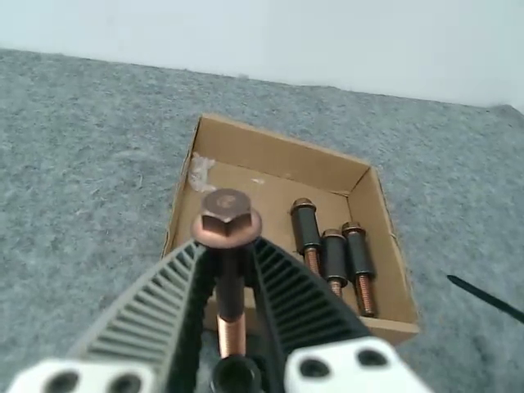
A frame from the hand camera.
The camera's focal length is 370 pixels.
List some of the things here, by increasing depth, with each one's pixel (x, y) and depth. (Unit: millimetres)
- clear plastic scrap: [200, 167]; 289 mm
- cardboard box: [275, 170]; 325 mm

